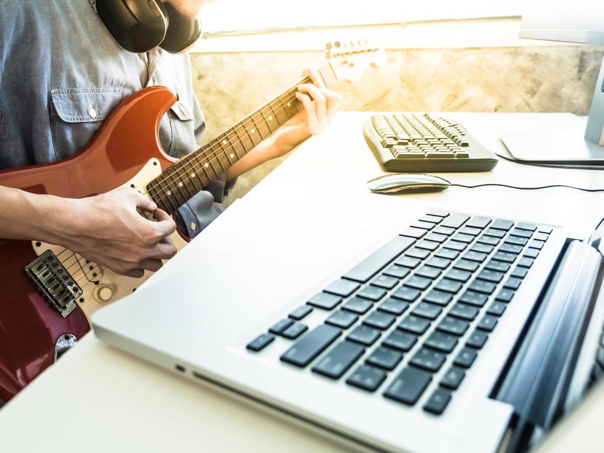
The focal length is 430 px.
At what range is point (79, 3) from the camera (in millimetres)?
788

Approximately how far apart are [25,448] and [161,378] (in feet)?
0.26

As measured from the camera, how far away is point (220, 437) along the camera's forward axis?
0.80 ft

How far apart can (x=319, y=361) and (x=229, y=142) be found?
0.72 metres

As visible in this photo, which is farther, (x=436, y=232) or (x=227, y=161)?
(x=227, y=161)

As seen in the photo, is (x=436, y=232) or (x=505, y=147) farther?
(x=505, y=147)

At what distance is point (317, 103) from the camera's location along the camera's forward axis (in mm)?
982

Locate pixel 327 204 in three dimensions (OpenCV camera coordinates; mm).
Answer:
(32, -27, 551)

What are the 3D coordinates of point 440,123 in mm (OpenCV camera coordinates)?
(295, -219, 929)

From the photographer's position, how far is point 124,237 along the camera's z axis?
2.23 ft

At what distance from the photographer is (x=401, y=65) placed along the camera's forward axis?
4.45 ft

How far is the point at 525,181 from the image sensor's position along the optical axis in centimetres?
69

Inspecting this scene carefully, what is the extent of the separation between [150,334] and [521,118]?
3.74 ft

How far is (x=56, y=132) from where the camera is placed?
2.54 feet

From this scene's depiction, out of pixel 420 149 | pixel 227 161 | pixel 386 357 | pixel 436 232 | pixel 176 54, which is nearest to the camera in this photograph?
pixel 386 357

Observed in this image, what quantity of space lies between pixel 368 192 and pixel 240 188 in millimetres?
1177

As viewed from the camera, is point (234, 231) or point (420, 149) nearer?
point (234, 231)

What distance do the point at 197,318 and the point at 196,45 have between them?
4.73ft

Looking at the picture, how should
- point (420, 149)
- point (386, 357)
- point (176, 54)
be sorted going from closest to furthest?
point (386, 357) → point (420, 149) → point (176, 54)

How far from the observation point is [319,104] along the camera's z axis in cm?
98

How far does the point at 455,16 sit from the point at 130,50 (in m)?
0.94

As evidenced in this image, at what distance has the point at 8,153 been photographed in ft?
2.45

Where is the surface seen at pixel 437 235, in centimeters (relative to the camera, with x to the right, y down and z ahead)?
(14, 1, 45)
